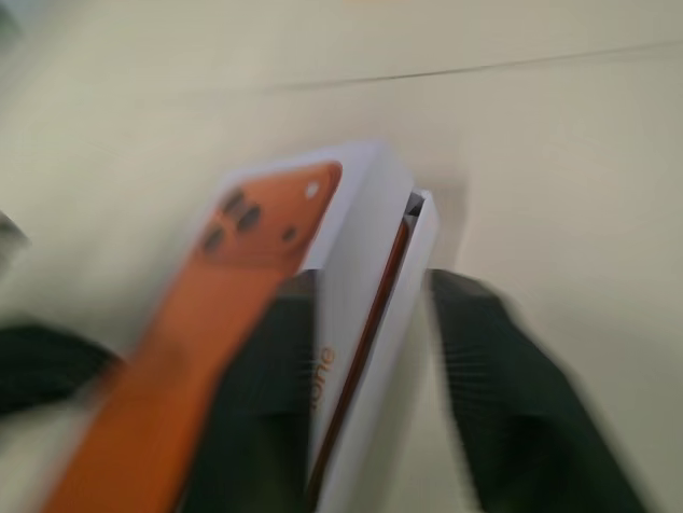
* **the surface at (344, 251) camera range:** 0.13 metres
* **lens-to-base wall seen at (420, 261) distance:** 0.16 metres
* **distance camera to the lid seen at (354, 245):** 0.13 metres
* **viewer distance to the surface at (392, 257):** 0.14 metres
* **distance from camera to the surface at (258, 180):** 0.17 metres
* **nearer item, the surface at (294, 171) vs the surface at (349, 406):** The surface at (349, 406)
* **the surface at (91, 390) distance from lens:** 0.13 metres
